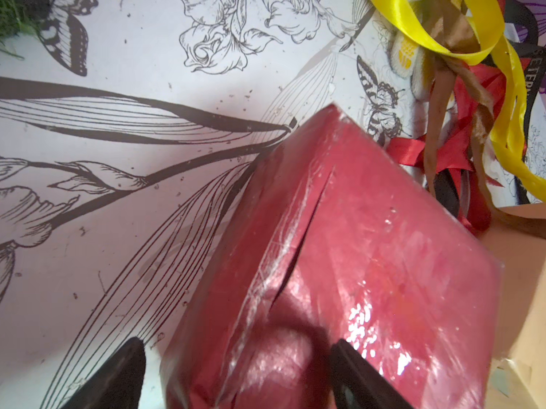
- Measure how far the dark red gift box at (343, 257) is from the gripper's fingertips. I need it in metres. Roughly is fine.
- 0.05 m
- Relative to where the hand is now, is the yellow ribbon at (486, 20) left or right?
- Right
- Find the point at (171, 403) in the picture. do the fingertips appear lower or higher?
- Higher
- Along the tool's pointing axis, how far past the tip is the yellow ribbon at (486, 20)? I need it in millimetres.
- 252 mm
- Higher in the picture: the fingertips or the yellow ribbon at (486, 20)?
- The yellow ribbon at (486, 20)
